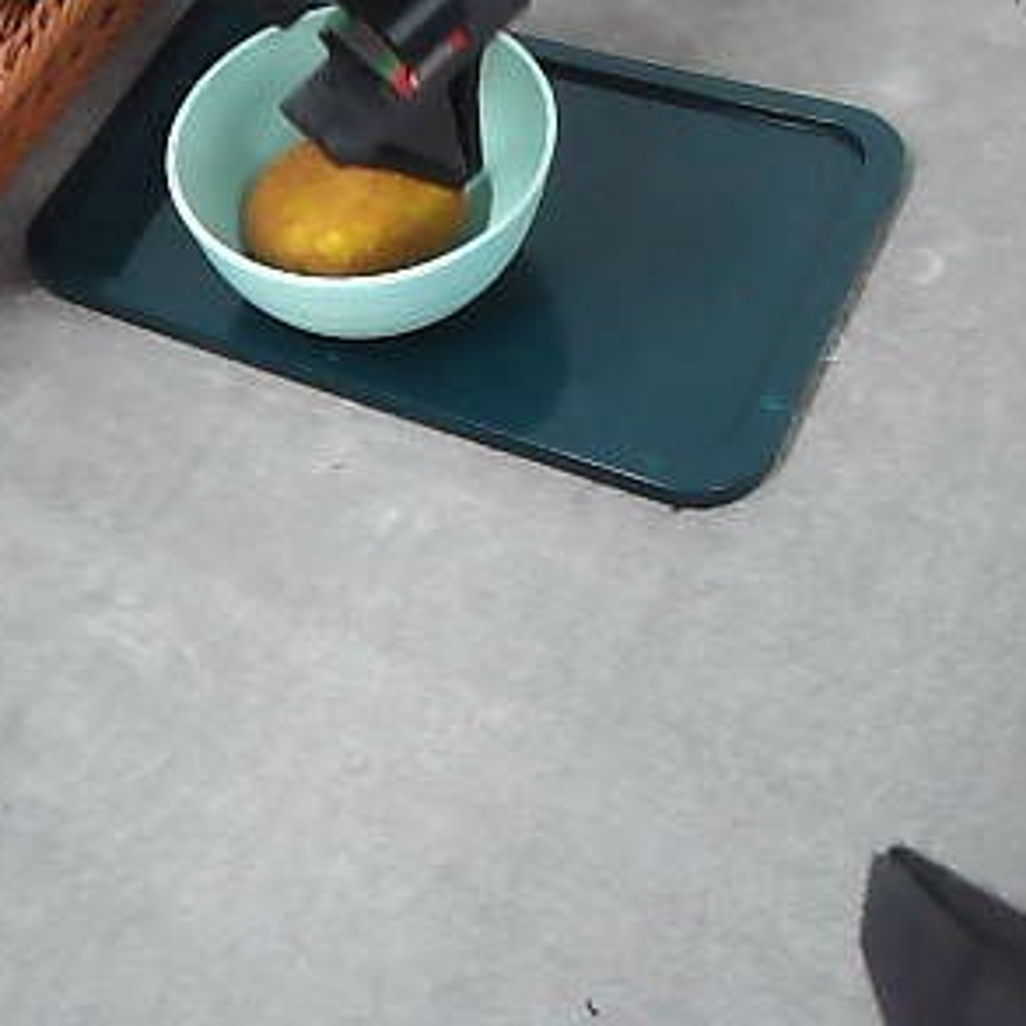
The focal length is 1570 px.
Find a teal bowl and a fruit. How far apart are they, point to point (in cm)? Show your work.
Teal bowl: pixel (229, 134), depth ~ 50.5 cm
Fruit: pixel (320, 215), depth ~ 48.4 cm
Difference across the image ~ 4.1 cm
Depth difference = 50.5 - 48.4 = 2.1 cm
Straight-line distance = sqrt(difference across the image**2 + depth difference**2) = sqrt(4.1**2 + 2.1**2) = 4.6 cm
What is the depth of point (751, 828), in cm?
41.2
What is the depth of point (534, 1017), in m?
0.40
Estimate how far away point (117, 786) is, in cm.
44.7
